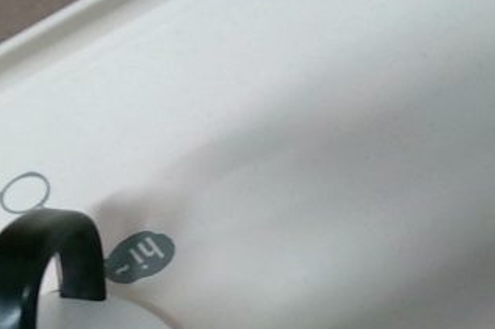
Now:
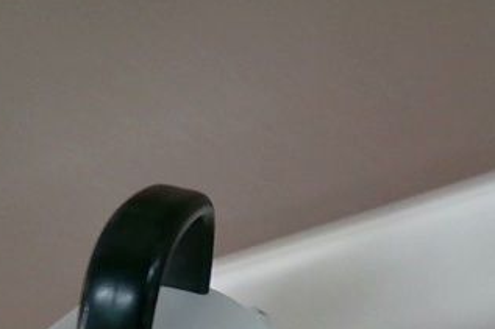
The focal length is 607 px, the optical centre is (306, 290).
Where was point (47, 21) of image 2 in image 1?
out of view
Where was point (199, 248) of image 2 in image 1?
moved
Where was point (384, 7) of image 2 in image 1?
out of view
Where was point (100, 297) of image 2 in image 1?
moved
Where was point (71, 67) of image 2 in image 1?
out of view
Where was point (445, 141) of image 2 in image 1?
out of view
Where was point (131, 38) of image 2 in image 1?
out of view
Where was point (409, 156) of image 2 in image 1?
out of view
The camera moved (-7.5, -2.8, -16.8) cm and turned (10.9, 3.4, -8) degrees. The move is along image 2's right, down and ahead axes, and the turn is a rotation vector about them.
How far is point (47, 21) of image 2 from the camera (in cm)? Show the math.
Match in image 1: out of view, so can't triangulate
Estimated depth ≈ 34.5 cm
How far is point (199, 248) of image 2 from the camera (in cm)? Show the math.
Match in image 1: it moved, so can't triangulate
Estimated depth ≈ 17.5 cm
